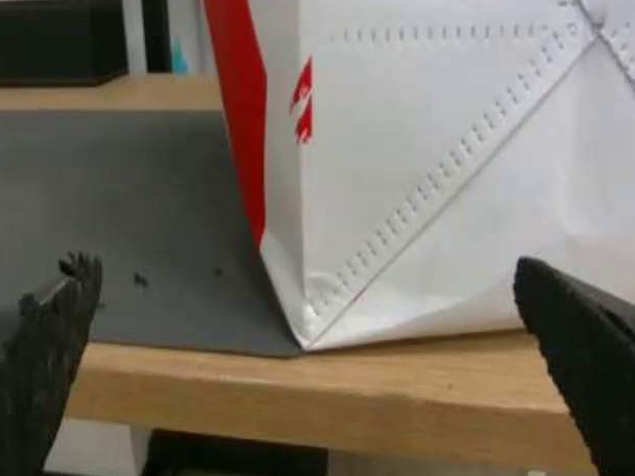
Give me the range from the camera to the point at (427, 418). [cm]
roughly 18.5 cm
Find the real distance, not the image one, between the point at (300, 77) and the point at (535, 288). [cm]
roughly 9.8 cm
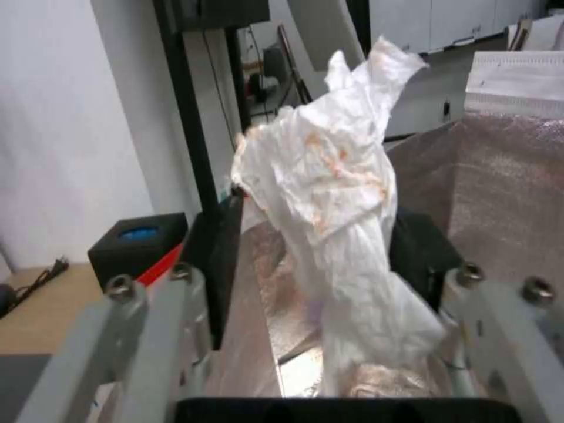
Give me the range from the camera to the point at (107, 195). [cm]
roughly 75.6 cm
Find the real distance, not the image one, between the point at (269, 49) and the point at (24, 90). [cm]
roughly 200.1 cm
